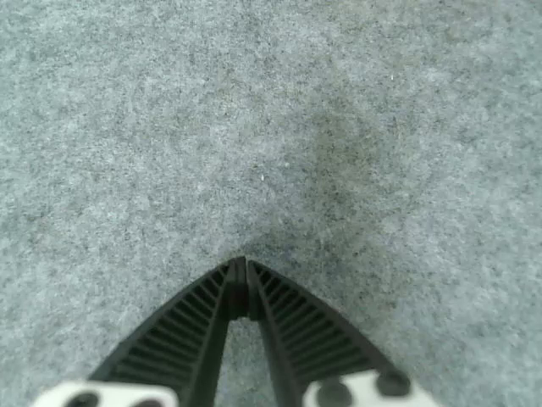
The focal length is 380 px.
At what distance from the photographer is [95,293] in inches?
5.94

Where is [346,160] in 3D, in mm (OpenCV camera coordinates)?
(35, -19, 173)

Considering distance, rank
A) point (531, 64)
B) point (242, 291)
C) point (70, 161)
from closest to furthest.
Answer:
point (242, 291)
point (70, 161)
point (531, 64)

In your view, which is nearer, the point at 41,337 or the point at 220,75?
the point at 41,337

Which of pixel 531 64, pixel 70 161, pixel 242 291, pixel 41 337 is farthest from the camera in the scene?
pixel 531 64

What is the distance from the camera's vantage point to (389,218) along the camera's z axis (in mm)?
167

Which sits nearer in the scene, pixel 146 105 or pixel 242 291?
pixel 242 291

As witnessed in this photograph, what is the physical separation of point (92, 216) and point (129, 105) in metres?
0.05

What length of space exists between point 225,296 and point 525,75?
7.37 inches

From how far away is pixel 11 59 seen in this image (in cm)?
17.8

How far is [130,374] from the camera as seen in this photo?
0.08 m

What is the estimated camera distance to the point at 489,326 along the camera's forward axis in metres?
0.16

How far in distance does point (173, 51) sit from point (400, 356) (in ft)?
0.55

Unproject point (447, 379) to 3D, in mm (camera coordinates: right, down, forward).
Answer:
(69, 68, 149)

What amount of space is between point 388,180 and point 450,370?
3.17 inches

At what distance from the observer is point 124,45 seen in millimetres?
184

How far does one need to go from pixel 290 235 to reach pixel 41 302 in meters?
0.10

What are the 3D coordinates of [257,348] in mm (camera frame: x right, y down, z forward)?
(-5, 56, 149)

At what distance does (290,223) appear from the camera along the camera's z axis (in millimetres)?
164

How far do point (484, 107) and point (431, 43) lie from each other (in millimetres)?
42

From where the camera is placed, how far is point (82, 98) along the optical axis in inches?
6.87

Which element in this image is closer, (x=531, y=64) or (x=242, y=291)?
(x=242, y=291)

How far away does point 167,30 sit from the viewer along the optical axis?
188 mm
